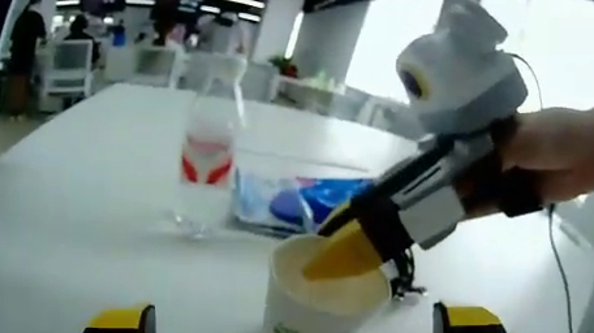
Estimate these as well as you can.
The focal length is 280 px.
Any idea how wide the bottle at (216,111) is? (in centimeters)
4.8 cm
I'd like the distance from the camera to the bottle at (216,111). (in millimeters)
219 mm
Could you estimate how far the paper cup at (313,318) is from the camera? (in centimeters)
13.0 cm
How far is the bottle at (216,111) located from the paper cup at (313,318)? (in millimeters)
174 mm
